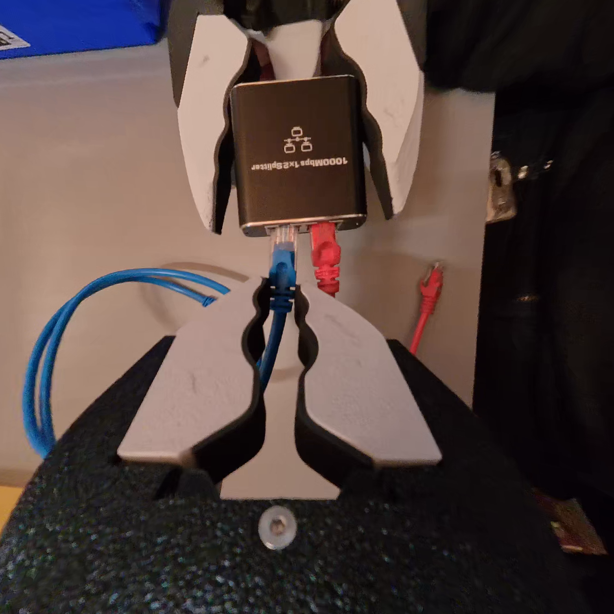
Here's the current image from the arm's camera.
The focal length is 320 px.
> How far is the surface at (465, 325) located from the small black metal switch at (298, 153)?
~19.4 centimeters
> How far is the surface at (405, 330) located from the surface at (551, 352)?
~11.2 centimeters
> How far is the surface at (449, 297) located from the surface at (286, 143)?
~18.3 centimeters
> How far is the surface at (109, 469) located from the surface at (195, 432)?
~1.7 centimeters
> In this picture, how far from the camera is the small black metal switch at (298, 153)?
~12.7 centimeters
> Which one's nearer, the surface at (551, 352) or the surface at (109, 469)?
The surface at (109, 469)
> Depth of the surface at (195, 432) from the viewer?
~6.5 centimeters
